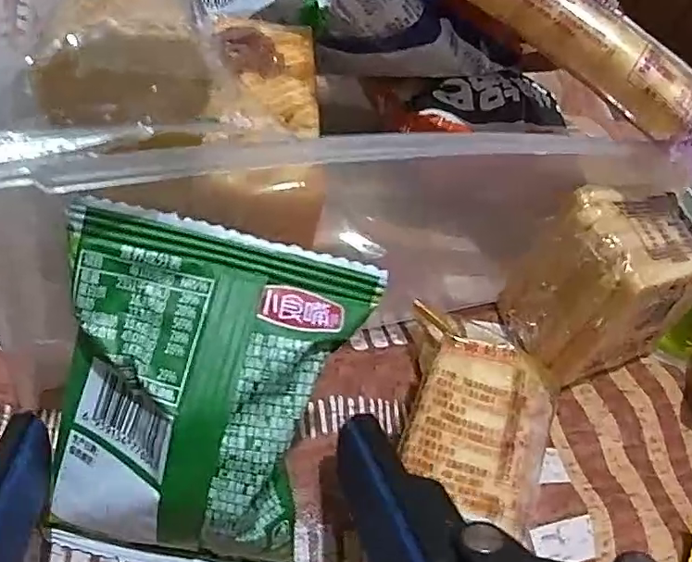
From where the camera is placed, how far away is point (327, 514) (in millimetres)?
126

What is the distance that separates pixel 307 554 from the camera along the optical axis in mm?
117

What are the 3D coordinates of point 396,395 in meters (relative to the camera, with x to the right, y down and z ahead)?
(0.015, 0.031, 0.156)

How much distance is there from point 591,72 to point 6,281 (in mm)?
163

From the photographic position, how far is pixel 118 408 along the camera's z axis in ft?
0.325

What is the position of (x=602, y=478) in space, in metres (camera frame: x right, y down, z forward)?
(0.082, 0.058, 0.155)

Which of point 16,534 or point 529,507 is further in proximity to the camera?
point 529,507

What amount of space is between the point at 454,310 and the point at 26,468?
0.138m

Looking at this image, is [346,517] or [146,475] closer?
[146,475]

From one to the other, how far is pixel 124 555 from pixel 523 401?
10.2 centimetres

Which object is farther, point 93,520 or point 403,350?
point 403,350

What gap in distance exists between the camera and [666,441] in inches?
6.87

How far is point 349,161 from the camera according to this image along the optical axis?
109mm

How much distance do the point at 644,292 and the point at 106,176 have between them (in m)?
0.142

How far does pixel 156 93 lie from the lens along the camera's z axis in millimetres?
92

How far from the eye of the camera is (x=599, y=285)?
15.4cm

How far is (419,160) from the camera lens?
0.387 feet
